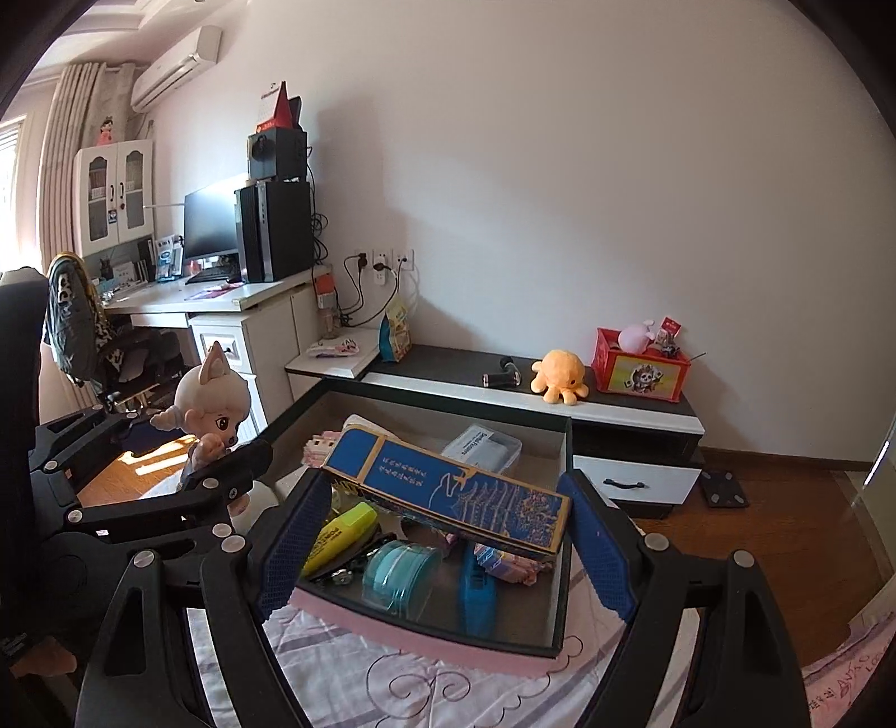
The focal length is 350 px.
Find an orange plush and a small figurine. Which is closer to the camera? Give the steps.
Orange plush: pixel (561, 370), depth ≈ 102.7 cm
Small figurine: pixel (213, 400), depth ≈ 13.2 cm
Depths: 13.2 < 102.7
Answer: small figurine
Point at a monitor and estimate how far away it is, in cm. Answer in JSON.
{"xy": [210, 208], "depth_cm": 118.1}
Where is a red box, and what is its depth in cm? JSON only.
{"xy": [651, 375], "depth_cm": 102.6}
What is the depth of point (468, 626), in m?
0.185
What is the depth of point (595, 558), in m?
0.078
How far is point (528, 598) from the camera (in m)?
0.209
